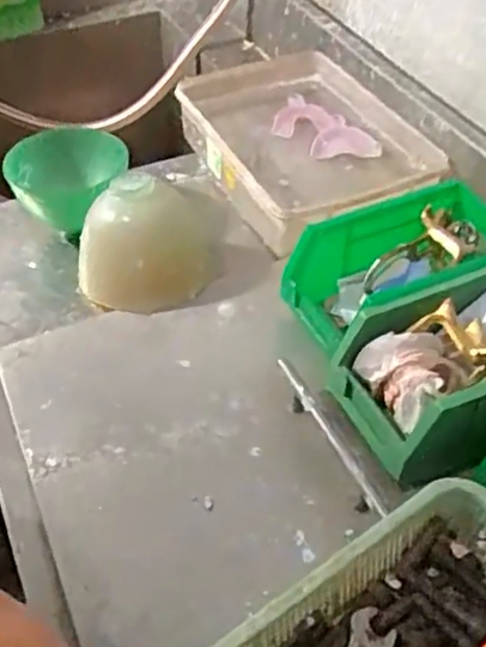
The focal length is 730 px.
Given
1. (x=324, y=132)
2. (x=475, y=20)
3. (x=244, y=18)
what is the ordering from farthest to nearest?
(x=244, y=18)
(x=324, y=132)
(x=475, y=20)

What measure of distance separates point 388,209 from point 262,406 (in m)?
0.19

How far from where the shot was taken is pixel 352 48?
2.725 ft

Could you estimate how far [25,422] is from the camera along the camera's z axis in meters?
0.56

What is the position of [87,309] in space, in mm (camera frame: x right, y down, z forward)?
(-143, -13, 664)

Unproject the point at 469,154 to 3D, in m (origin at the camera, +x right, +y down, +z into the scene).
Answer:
(0.210, -0.157, 0.695)

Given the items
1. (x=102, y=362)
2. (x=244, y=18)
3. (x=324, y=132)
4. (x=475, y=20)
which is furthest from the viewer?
(x=244, y=18)

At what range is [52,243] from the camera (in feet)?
2.42

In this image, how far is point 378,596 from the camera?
452 millimetres

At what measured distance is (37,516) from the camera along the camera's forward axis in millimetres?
523

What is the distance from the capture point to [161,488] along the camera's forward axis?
1.713ft

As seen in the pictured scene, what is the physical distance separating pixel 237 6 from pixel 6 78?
1.198ft

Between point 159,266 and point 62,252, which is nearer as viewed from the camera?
point 159,266

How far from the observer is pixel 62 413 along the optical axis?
1.846 ft

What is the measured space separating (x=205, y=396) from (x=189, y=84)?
17.49 inches

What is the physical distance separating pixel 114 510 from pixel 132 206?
26.7 cm

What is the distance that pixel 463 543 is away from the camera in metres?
0.48

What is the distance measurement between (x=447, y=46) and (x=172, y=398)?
0.46 metres

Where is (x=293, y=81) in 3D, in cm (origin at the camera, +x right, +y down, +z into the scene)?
(5.9, -28.4, 86.5)

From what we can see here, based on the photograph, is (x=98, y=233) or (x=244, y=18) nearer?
(x=98, y=233)

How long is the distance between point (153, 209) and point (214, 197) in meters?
0.17

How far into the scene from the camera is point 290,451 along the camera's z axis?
1.765ft

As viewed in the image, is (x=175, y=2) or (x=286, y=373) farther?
(x=175, y=2)
